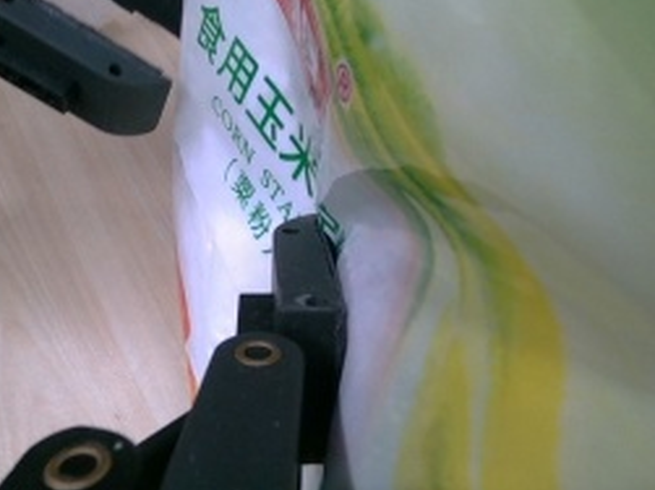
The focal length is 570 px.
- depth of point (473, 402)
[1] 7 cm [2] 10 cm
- [1] 7 cm
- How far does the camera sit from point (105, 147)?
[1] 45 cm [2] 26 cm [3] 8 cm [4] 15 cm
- [2] 26 cm
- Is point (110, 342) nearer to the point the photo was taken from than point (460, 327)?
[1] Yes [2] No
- [2] No
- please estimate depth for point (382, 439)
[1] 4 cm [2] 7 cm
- [2] 7 cm
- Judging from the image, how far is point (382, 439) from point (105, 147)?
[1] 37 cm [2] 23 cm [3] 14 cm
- [2] 23 cm
